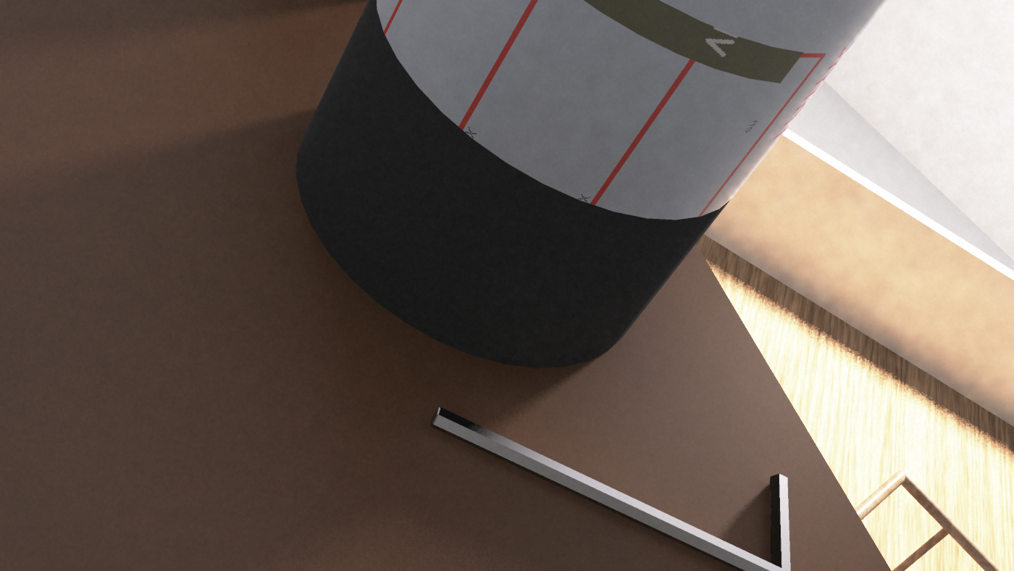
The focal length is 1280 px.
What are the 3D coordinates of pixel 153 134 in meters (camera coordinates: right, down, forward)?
(-0.064, -0.027, 0.232)

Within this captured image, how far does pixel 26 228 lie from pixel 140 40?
61mm

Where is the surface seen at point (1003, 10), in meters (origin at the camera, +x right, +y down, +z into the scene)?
(1.419, -0.785, 3.644)

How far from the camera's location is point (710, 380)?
0.848 feet

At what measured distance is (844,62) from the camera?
399.5 centimetres

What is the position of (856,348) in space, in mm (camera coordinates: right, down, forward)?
(411, 74, 1500)

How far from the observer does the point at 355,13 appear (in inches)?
11.51

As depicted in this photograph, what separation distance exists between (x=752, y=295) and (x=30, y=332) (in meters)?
1.33

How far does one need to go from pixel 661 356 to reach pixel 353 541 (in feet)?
0.29

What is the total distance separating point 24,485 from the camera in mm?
171

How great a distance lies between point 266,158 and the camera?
24.2 cm

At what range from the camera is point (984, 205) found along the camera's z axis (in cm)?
380.3

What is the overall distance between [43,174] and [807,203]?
51.84 inches

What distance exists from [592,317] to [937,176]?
3885 mm

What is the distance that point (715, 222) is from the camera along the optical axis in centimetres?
150.4

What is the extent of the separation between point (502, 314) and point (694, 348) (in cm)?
5.7

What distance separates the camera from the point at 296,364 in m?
0.21

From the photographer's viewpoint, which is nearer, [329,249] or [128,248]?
[128,248]

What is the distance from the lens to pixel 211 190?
229 mm

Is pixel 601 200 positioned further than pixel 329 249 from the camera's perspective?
No
